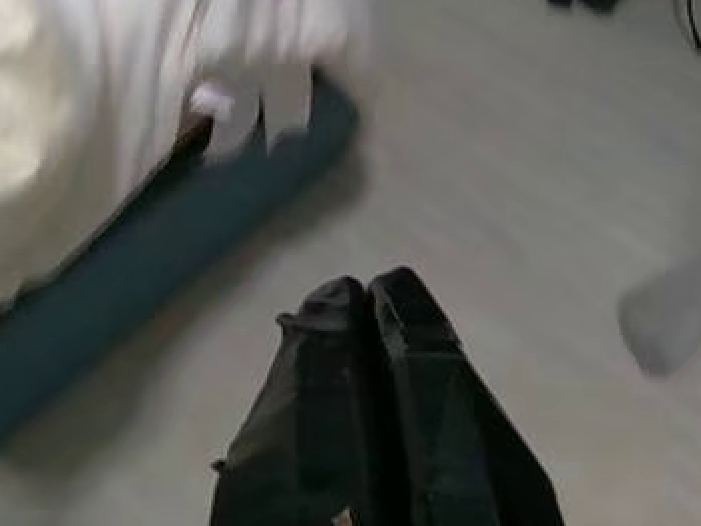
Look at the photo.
depth diff the spot at [80, 415] - the spot at [486, 455] (centimetres) = 72.5
which farther the spot at [343, 287] or the spot at [572, 405] = spot at [572, 405]
depth at the spot at [10, 459] (centimetres) = 76.9
camera range to the spot at [680, 313] (centimetres) = 88.7
